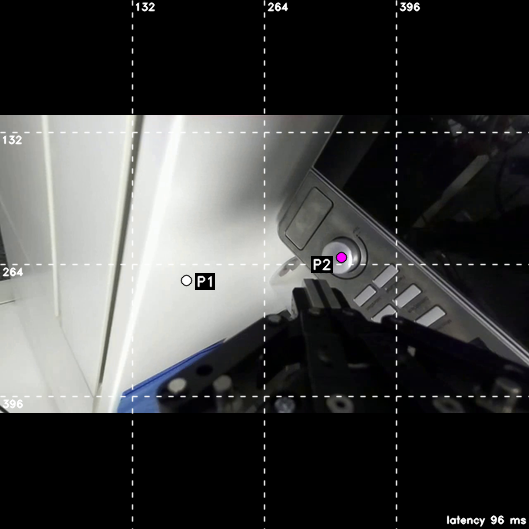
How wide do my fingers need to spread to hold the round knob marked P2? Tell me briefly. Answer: Around 0.034 metres, I'd say.
